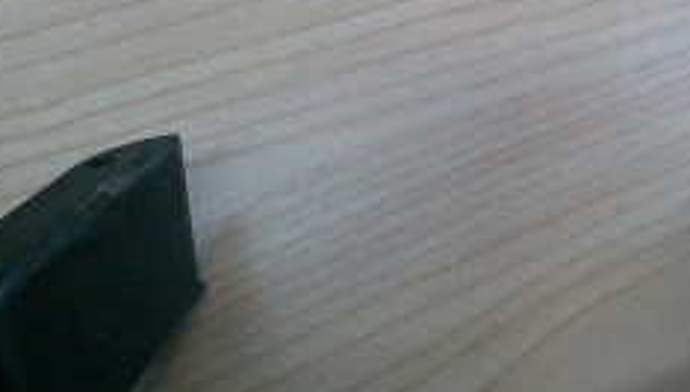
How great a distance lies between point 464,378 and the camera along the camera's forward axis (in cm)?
9.3

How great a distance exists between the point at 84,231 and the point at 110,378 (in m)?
0.017

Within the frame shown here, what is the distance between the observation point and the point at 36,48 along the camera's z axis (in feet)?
0.397

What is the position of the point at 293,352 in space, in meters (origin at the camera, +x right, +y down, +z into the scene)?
(-0.007, 0.023, 0.097)

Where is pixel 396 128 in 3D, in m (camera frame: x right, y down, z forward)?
(0.009, -0.011, 0.107)

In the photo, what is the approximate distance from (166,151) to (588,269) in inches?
2.47

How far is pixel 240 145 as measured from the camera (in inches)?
4.31

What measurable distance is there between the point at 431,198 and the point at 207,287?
0.121 ft

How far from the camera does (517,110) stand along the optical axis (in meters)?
0.105

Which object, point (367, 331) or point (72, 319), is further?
point (367, 331)

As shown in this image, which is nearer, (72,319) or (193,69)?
(72,319)

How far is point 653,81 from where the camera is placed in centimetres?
10.4

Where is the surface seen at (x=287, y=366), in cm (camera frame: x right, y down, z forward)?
(-0.8, 2.4, 9.7)

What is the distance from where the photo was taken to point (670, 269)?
9.4cm

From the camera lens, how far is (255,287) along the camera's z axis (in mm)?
101

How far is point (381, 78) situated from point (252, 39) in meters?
0.025

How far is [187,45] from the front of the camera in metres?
0.118

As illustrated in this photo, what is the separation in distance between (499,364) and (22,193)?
0.263 feet

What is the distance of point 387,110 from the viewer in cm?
10.8

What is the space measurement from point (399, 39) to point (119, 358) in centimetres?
6.8
